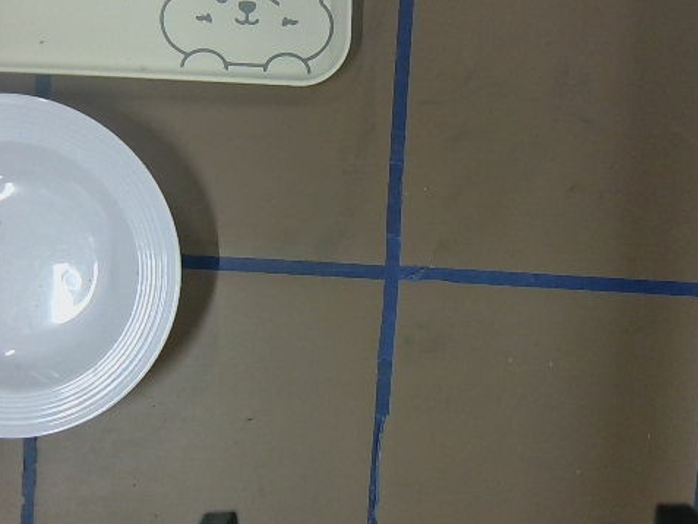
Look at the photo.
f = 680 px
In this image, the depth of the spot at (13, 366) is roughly 18.8 in.
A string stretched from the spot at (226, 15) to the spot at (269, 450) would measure 11.9 in.
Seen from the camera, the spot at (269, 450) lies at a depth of 19.1 in.
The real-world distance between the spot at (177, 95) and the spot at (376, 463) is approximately 11.5 in.
